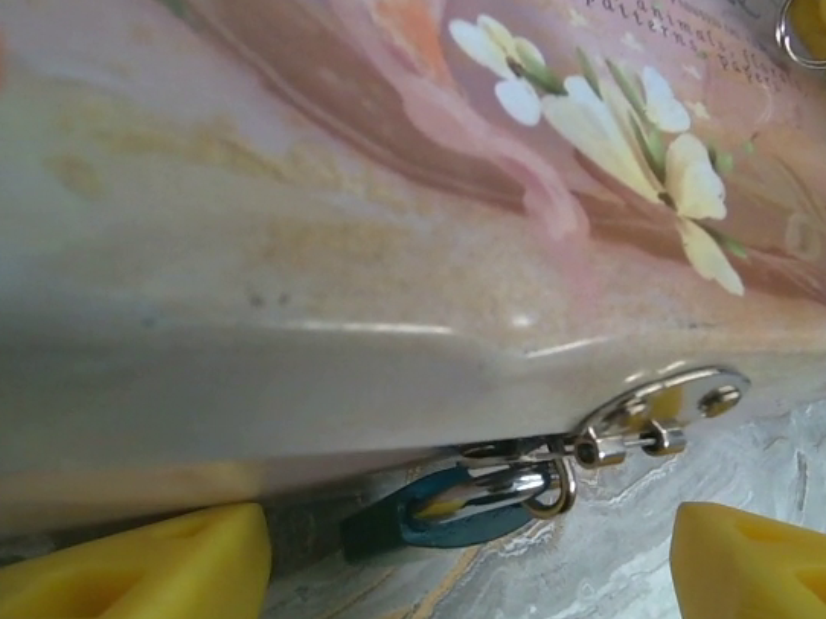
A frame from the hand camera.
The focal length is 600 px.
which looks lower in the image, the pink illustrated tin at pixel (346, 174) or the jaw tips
In the image, the jaw tips appear lower than the pink illustrated tin at pixel (346, 174).
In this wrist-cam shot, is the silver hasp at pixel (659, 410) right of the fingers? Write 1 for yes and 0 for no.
1
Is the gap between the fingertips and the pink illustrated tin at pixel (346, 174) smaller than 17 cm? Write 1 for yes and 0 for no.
1
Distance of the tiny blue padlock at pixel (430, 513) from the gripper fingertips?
Something like 0.3 in.
